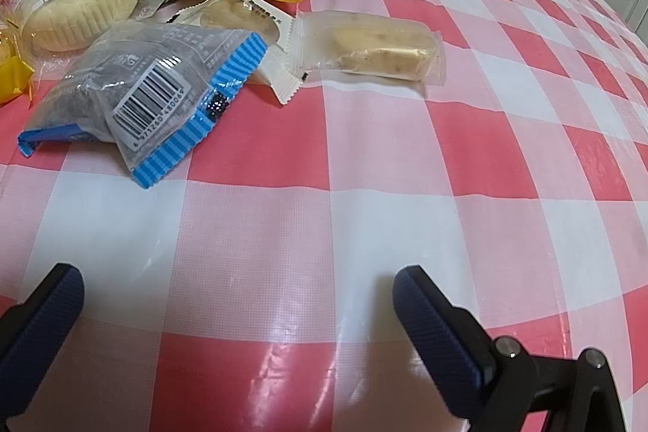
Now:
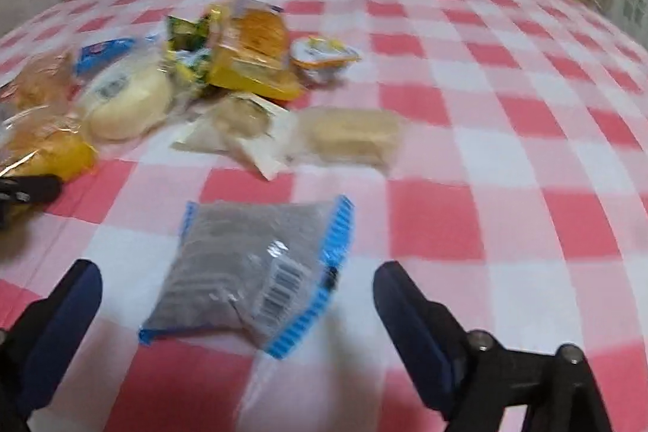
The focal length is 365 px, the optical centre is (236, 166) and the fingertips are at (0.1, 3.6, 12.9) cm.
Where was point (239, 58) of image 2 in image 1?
out of view
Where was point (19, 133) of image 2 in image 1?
out of view
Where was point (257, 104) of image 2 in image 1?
[256, 5]
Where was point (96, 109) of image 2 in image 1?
[39, 10]
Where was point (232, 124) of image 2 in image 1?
[231, 29]
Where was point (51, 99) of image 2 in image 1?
out of view
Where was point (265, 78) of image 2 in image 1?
out of view
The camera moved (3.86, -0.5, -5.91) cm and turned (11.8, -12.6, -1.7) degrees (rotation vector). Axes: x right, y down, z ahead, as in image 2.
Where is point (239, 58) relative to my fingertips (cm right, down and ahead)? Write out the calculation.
In image 1: out of view, so can't triangulate
Depth by eye: about 23.6 cm
Right of the camera: about 0.2 cm
Down from the camera: about -7.2 cm
From the fingertips = (right, down, depth) - fingertips = (0.2, -7.2, 23.6) - (0.1, 3.6, 12.9) = (0.1, -10.8, 10.7) cm
If I closed now, would that point be between the fingertips? no
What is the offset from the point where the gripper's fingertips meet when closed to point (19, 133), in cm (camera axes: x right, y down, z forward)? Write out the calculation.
In image 1: out of view, so can't triangulate
Depth by eye: about 23.0 cm
Right of the camera: about -15.7 cm
Down from the camera: about -2.3 cm
From the fingertips = (right, down, depth) - fingertips = (-15.7, -2.3, 23.0) - (0.1, 3.6, 12.9) = (-15.8, -5.9, 10.1) cm
If I closed now, would that point be between the fingertips? no
